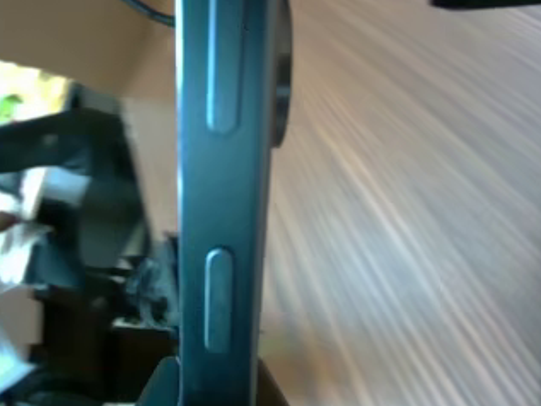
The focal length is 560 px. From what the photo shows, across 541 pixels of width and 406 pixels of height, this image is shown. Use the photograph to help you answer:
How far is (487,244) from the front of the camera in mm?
269

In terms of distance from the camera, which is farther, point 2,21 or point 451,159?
point 2,21

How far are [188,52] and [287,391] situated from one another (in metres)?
0.36

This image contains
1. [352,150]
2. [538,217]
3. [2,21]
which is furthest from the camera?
[2,21]

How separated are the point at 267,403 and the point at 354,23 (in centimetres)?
34.5

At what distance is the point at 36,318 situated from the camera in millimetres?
390

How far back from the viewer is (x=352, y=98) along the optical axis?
0.37 metres

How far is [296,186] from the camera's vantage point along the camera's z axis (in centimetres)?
40.8

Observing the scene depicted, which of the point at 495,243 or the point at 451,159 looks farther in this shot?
the point at 451,159

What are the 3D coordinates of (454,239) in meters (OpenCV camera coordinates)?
(0.090, 0.018, 0.285)

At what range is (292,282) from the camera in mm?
394

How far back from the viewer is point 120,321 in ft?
1.59

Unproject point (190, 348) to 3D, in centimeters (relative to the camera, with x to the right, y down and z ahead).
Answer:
(-0.9, 1.6, 6.2)

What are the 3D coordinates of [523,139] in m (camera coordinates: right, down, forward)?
(0.114, -0.029, 0.262)

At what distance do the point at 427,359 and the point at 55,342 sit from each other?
0.844 ft

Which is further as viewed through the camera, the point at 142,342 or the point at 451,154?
the point at 142,342

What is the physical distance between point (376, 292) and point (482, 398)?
0.270 ft

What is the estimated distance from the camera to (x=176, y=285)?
0.50 m

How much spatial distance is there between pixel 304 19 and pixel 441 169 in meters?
0.20

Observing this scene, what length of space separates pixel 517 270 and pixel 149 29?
676 mm

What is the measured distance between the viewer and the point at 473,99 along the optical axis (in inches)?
11.31

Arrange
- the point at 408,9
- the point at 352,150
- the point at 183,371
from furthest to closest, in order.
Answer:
the point at 352,150 → the point at 408,9 → the point at 183,371

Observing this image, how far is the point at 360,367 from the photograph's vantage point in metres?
0.33
